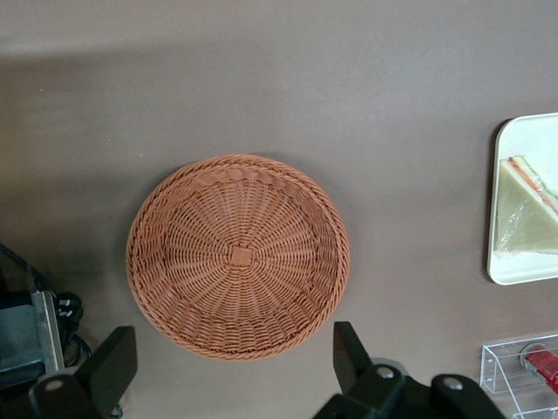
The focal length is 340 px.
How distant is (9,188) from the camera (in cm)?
44.4

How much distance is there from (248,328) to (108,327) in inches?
8.36

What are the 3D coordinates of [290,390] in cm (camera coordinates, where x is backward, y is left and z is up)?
(-57.3, -1.6, -30.0)

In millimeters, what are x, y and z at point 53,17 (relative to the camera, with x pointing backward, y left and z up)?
(-400, 270, 232)

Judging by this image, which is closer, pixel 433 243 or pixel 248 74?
pixel 248 74

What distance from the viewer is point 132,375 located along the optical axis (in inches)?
5.43

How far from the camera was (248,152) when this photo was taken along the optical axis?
1.512 feet

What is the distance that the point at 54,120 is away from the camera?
428 mm

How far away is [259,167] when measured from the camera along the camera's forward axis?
0.410 metres

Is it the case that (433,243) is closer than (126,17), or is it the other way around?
(126,17)

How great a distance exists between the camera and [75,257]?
47.6 cm

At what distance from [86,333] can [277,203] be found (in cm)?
35.1

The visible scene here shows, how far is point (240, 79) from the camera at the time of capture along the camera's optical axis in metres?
0.436

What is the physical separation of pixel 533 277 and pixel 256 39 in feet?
1.867

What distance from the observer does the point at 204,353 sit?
47.5 cm

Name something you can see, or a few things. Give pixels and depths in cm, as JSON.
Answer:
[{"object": "bare basket", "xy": [237, 256], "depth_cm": 48.4}]

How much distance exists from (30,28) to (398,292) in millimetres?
613

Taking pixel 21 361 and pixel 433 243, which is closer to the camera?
pixel 21 361
